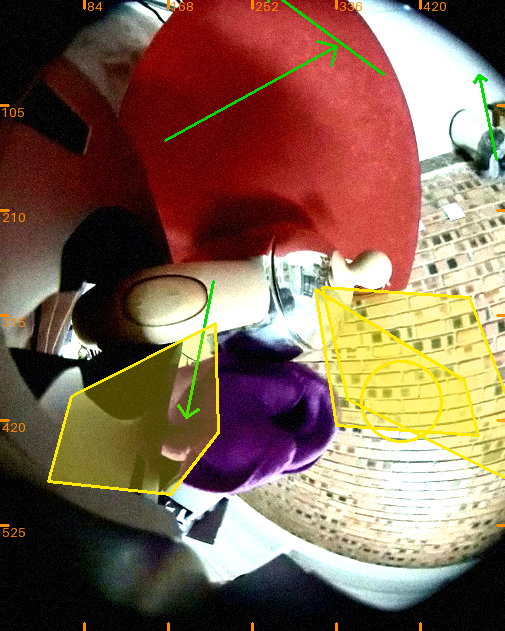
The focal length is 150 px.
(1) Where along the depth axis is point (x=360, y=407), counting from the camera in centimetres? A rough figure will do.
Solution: 52 cm
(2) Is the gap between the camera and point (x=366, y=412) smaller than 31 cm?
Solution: no
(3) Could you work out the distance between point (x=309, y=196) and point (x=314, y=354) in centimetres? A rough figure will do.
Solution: 76 cm
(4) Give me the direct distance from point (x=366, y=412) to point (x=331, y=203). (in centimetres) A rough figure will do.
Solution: 79 cm
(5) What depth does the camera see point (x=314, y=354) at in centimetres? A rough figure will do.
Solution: 75 cm
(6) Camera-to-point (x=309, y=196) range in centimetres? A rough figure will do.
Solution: 12 cm
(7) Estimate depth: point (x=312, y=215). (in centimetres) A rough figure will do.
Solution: 15 cm
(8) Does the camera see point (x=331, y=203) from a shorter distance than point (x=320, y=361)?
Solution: yes
